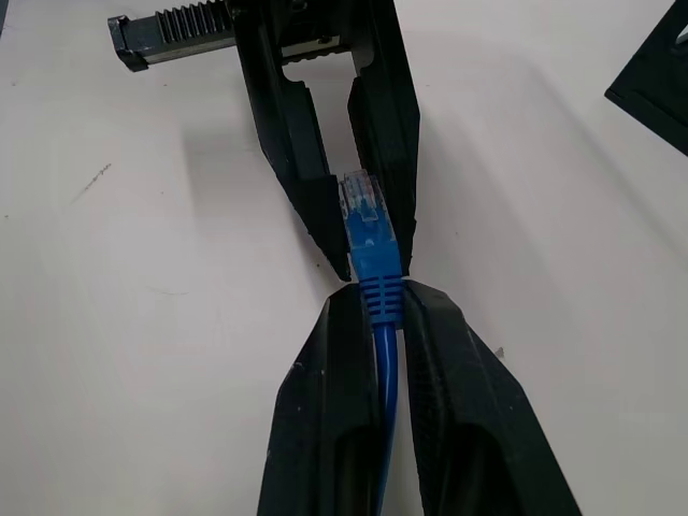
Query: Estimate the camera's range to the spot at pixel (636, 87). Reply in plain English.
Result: The camera is 0.192 metres from the spot at pixel (636, 87).
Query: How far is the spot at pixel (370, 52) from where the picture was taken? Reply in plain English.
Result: Depth: 0.115 metres.
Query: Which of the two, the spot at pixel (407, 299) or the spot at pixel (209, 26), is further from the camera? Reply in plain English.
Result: The spot at pixel (209, 26), by depth.
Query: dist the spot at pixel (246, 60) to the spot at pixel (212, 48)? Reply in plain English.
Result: Approximately 0.027 metres.
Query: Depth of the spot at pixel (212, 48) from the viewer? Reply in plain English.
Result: 0.129 metres from the camera.
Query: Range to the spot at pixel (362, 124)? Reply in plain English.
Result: Approximately 0.117 metres.
